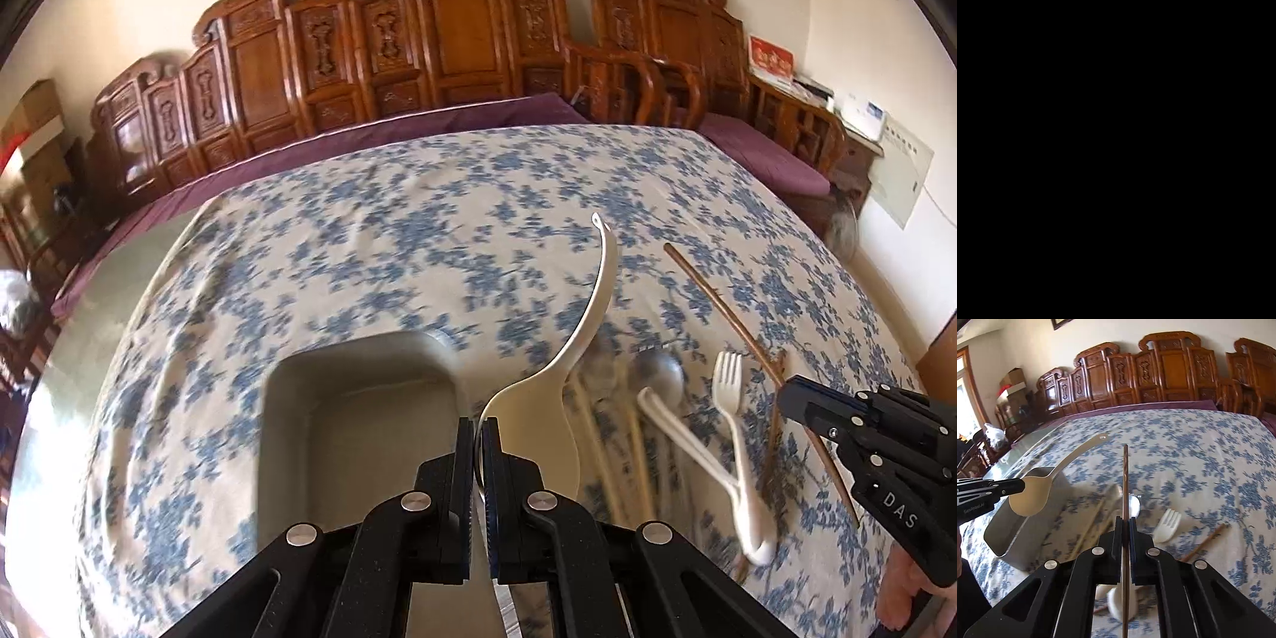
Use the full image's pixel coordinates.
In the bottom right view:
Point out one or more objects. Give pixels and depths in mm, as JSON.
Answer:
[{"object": "chopstick", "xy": [1125, 476], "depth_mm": 158}]

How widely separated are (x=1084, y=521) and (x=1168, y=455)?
218 millimetres

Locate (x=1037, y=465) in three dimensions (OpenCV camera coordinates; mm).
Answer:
(-271, -46, 465)

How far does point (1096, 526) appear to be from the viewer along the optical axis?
8.87 inches

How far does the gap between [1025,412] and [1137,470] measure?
6.291 feet

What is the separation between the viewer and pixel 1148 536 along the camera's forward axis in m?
0.094

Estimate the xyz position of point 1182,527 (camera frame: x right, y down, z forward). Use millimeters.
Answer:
(89, 67, 184)

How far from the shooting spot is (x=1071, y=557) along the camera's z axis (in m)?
0.191

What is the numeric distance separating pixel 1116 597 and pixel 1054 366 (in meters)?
2.040

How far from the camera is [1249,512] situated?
6.27 inches

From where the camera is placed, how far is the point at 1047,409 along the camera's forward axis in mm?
1677

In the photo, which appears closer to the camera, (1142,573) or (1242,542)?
(1142,573)

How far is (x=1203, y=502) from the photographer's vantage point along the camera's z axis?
203 mm

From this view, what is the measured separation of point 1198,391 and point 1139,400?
1.660ft

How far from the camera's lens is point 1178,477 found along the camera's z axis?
25.8cm

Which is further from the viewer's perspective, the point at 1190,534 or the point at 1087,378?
the point at 1087,378

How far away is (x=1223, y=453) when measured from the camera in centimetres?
27.2
